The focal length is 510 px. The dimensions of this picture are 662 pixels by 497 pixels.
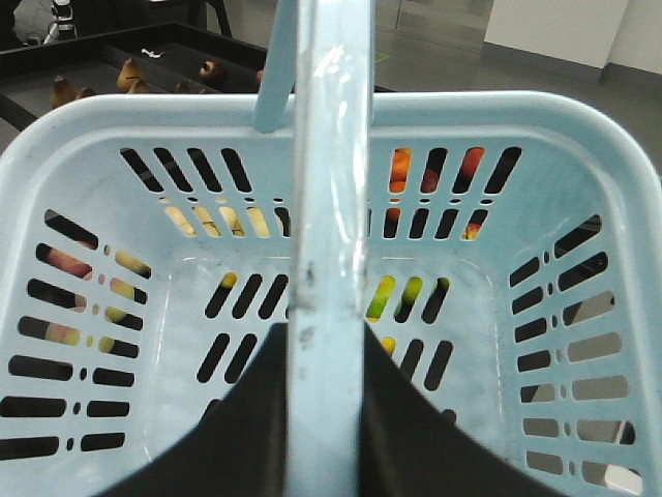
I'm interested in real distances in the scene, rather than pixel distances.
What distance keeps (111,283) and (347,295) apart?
240mm

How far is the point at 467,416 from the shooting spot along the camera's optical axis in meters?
0.30

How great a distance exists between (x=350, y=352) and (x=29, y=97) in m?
1.51

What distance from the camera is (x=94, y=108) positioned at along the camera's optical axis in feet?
0.77

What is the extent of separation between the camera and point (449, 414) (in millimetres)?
305

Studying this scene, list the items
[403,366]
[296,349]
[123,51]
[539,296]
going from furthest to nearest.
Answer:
[123,51], [403,366], [539,296], [296,349]

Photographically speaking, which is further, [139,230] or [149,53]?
[149,53]

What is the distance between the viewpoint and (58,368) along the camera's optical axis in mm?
258

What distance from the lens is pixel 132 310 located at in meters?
0.32

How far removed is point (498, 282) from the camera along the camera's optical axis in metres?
0.32

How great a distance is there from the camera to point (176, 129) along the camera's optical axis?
9.32 inches

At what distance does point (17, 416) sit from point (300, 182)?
8.14 inches

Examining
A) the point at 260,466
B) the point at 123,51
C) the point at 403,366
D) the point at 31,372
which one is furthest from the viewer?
the point at 123,51

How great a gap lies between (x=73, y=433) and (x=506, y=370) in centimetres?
23.6

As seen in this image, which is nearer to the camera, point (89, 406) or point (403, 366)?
point (89, 406)

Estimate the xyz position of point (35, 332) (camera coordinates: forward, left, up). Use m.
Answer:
(0.241, 0.132, -0.049)

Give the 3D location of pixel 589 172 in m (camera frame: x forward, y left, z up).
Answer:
(0.215, -0.113, 0.023)

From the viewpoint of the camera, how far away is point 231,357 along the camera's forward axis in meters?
0.33

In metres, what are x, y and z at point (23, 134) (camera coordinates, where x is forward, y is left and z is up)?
(0.231, 0.133, 0.042)

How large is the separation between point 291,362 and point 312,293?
13 millimetres

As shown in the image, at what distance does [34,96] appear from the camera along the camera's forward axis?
53.04 inches

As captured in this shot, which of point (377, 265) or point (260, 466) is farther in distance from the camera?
point (377, 265)

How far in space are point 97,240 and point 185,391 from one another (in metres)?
0.11
